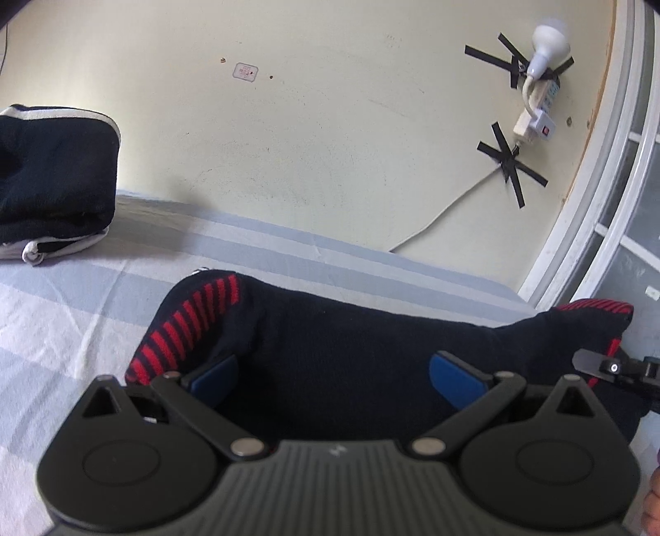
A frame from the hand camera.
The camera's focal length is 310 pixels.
Q1. Can you tell how far pixel column 438, row 86 is from the camera?
A) 220 millimeters
B) 403 millimeters
C) 1351 millimeters
D) 738 millimeters
A1. B

Q2. closest to cam between pixel column 460, row 176 and pixel column 131, row 235?
A) pixel column 131, row 235
B) pixel column 460, row 176
A2. A

Q3. Using depth, how far is pixel column 401, row 176 from pixel column 310, row 290?
A) 281 millimeters
B) 176 millimeters
A3. A

Q4. At what distance from the camera does pixel column 401, row 176 appear?
A) 1135 millimeters
B) 473 millimeters
C) 733 millimeters
A4. B

Q5. What distance is pixel column 338, row 116 from the camera at?
A) 1909 millimeters
B) 404 millimeters
C) 878 millimeters
A5. B

Q6. What's the depth to pixel column 209, row 65?
A) 321 millimeters
B) 211 millimeters
A6. A

